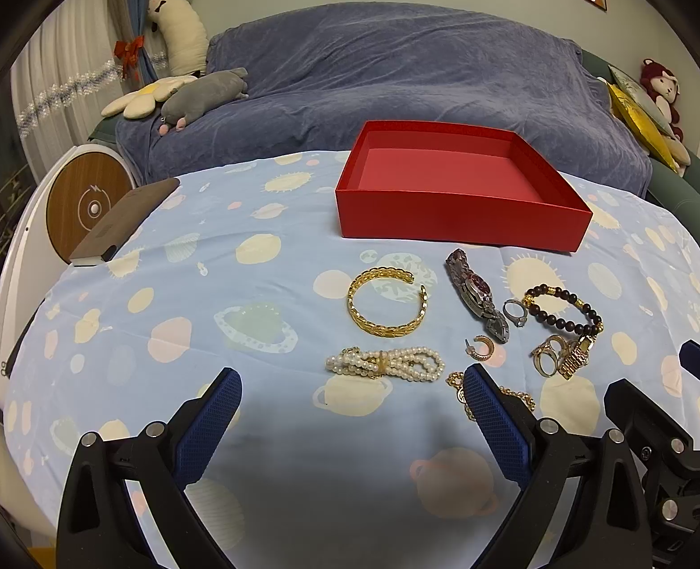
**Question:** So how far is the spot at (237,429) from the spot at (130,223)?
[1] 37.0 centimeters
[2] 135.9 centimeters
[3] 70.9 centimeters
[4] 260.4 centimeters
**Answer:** 1

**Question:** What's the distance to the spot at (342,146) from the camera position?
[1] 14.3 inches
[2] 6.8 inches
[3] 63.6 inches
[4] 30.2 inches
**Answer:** 4

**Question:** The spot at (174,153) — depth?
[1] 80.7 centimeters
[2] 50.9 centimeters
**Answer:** 1

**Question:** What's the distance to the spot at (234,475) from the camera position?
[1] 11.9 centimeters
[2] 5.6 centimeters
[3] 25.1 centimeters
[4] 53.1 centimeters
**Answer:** 1

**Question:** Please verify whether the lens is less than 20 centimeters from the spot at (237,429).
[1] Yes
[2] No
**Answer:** 1

